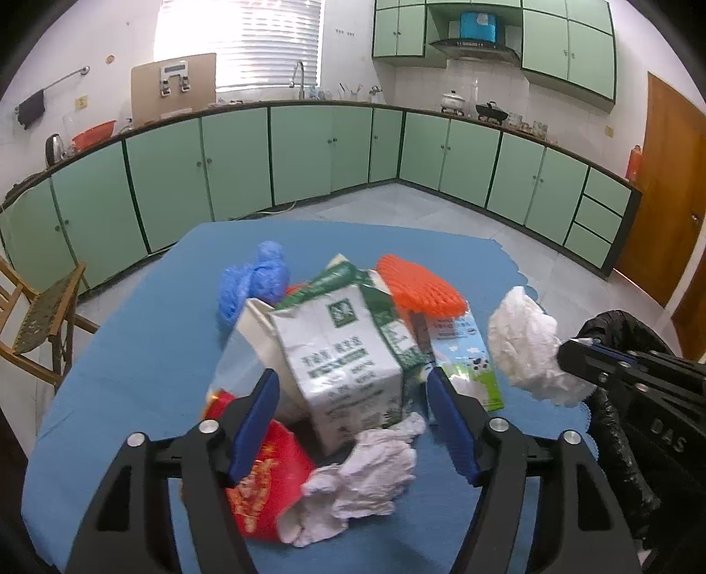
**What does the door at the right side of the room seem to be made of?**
Brown wood

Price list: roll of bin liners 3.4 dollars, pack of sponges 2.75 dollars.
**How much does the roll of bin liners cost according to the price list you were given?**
The roll of bin liners costs 3.4 dollars.

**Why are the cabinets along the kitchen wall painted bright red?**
They aren't red; the kitchen cabinets are light green.

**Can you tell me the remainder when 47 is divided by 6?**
The remainder is 5, since 6 times 7 is 42.

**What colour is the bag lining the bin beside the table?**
The bag lining the bin is black.

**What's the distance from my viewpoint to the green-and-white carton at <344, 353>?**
13 centimeters

